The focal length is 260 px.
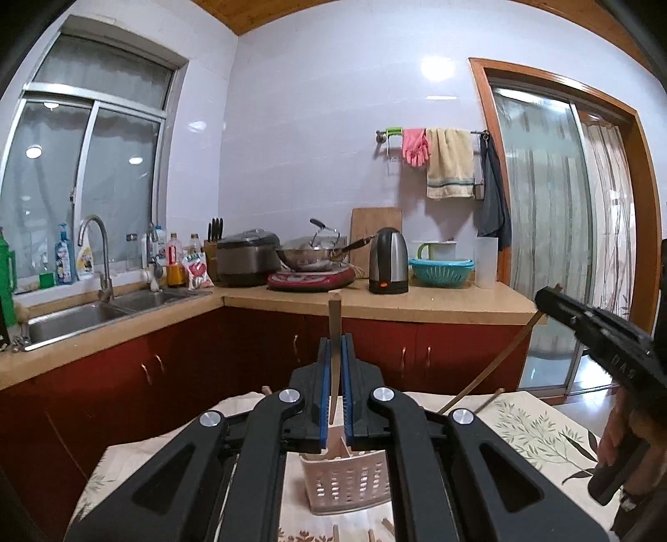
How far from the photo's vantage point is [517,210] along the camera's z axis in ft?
4.036

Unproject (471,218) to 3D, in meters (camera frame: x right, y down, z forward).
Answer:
(0.676, -0.306, 1.113)

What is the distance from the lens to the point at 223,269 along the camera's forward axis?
1070 millimetres

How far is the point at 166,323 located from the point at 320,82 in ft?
5.034

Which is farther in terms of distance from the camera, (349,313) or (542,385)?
(542,385)

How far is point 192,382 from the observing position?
0.760 meters

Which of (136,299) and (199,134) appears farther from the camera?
(199,134)

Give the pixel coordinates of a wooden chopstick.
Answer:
(334, 313)

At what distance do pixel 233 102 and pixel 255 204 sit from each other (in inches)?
35.19

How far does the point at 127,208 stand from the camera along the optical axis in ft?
3.527

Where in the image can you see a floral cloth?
(534, 425)

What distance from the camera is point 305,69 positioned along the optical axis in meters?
1.244

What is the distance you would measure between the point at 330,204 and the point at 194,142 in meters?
1.020

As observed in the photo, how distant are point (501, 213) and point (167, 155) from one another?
1826 mm

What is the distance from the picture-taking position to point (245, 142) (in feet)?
4.801

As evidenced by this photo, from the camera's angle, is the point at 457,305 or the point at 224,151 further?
the point at 224,151

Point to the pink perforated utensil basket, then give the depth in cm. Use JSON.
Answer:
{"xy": [346, 484], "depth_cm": 25.5}

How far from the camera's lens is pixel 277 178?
56.03 inches

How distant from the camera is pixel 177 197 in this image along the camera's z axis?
126.6 centimetres

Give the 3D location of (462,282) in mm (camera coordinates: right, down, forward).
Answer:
(520, 6, 955)
